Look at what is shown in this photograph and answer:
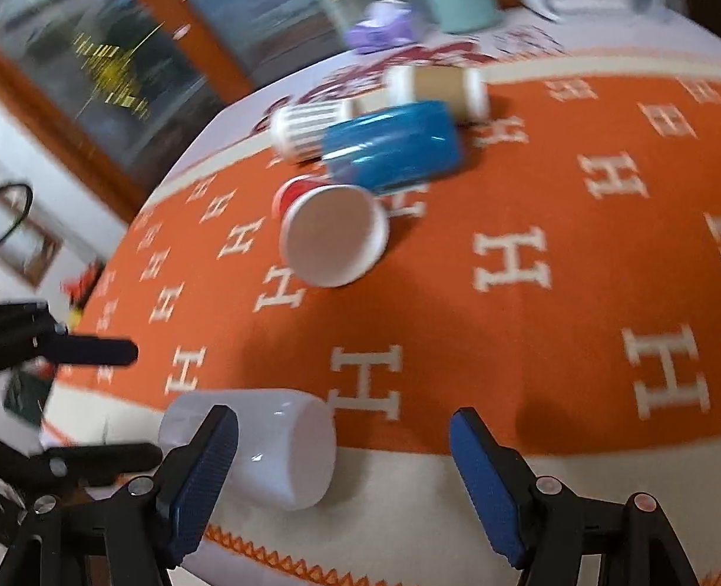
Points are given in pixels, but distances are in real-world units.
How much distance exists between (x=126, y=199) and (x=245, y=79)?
0.800 m

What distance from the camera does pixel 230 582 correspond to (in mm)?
163

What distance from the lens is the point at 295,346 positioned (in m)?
0.251

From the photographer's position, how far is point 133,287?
0.447m

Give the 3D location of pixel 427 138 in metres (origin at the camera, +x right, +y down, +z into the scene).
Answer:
(0.052, -0.120, 0.258)

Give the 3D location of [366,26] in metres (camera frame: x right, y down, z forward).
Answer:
(0.019, -0.522, 0.562)

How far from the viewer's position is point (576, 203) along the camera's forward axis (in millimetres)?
216

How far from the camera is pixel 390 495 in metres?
0.165

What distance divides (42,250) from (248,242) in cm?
169.6

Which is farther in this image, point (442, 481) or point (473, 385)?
point (473, 385)

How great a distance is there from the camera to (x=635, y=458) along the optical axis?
0.121m

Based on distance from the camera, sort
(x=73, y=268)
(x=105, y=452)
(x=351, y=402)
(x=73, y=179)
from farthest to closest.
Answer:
(x=73, y=268), (x=73, y=179), (x=351, y=402), (x=105, y=452)

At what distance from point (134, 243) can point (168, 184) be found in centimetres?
17.1

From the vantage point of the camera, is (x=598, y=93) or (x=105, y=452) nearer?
(x=105, y=452)

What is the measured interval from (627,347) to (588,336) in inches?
0.97

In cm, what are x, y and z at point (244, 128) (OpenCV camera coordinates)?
(-22.1, -32.5, 62.5)

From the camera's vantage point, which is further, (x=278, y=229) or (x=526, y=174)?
(x=278, y=229)

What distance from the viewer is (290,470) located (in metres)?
0.146

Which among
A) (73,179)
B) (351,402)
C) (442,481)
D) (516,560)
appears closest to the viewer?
(516,560)

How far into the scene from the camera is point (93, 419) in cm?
32.3

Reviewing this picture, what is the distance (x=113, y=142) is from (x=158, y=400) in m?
1.247

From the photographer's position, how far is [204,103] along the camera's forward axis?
3.215 feet

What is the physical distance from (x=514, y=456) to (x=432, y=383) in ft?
0.350
